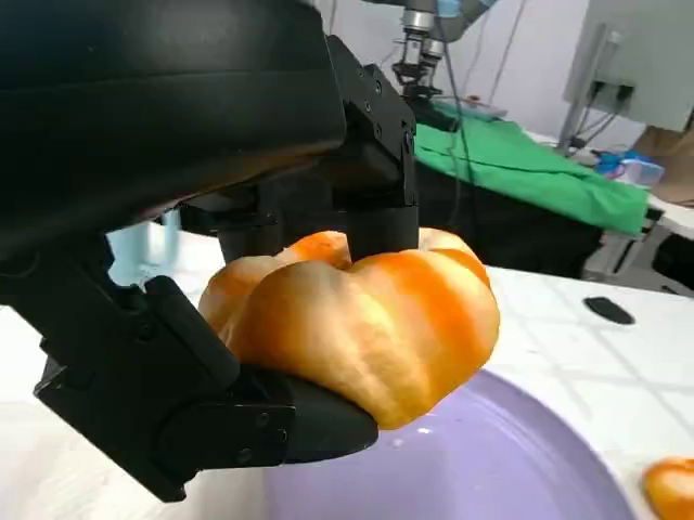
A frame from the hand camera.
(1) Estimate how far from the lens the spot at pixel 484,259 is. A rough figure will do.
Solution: About 76 cm.
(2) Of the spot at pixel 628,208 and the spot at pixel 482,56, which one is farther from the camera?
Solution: The spot at pixel 482,56, it's more distant.
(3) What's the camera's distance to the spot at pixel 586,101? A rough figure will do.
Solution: That's 123 cm.
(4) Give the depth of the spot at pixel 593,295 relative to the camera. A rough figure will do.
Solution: Roughly 56 cm.
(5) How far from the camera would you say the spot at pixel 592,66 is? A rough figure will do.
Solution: Looks like 118 cm.
